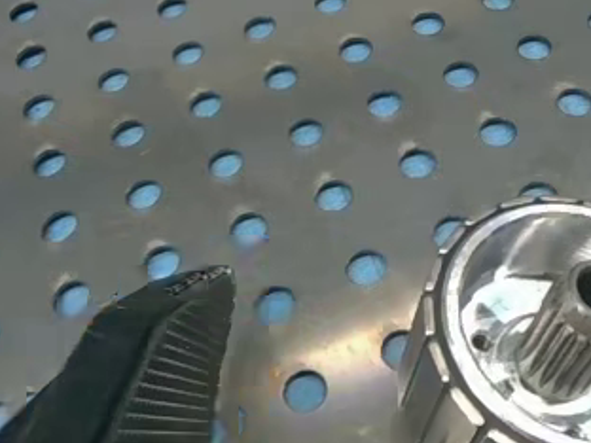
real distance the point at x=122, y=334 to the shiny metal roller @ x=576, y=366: 5.0 centimetres.
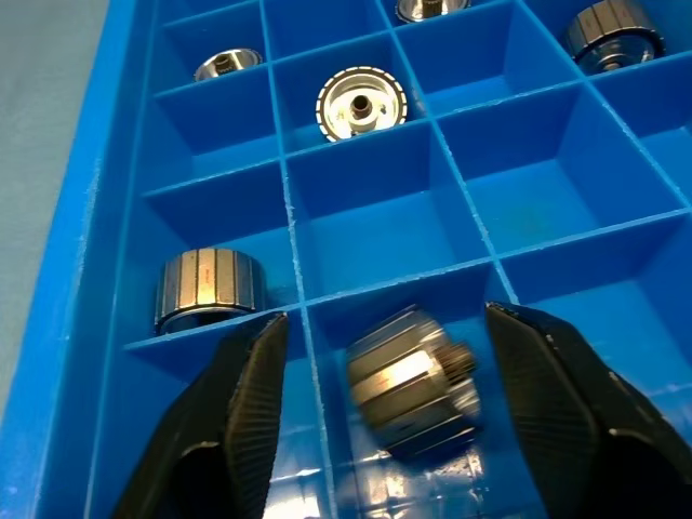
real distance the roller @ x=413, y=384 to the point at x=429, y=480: 3.4 centimetres.
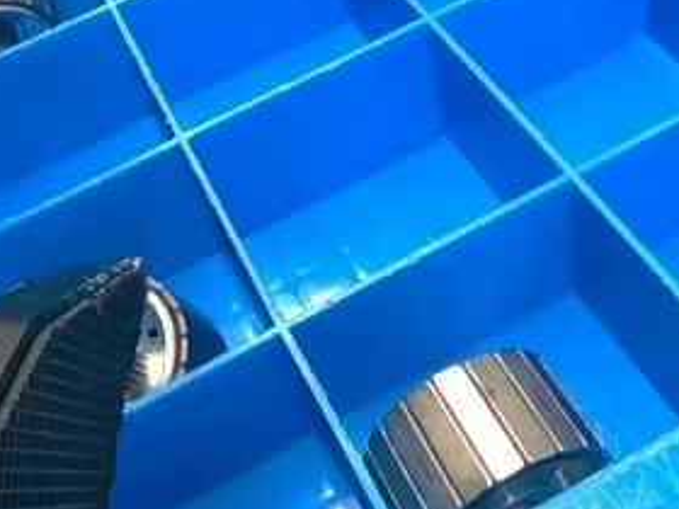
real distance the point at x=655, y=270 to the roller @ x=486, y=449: 4.3 centimetres.
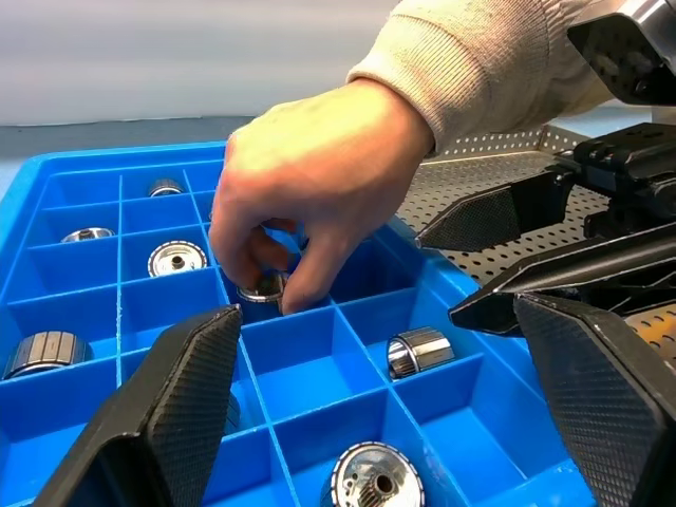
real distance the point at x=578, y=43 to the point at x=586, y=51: 0.5 centimetres.
